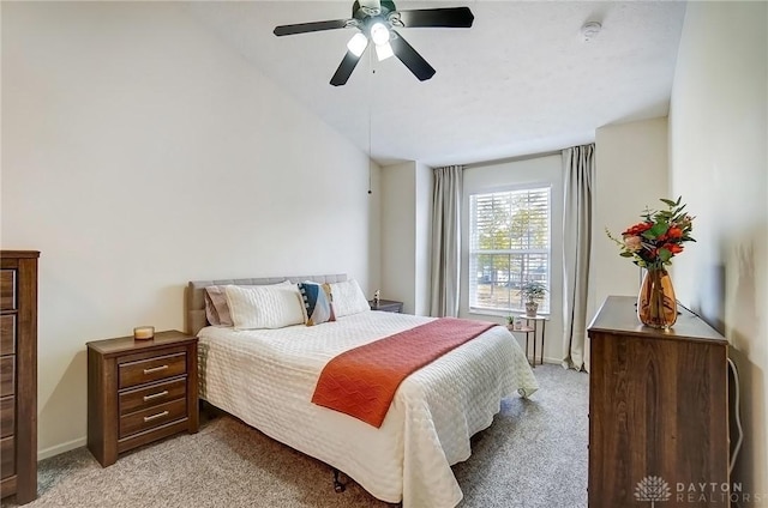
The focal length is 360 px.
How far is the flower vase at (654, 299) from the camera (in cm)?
141.4
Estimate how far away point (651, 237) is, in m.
1.45
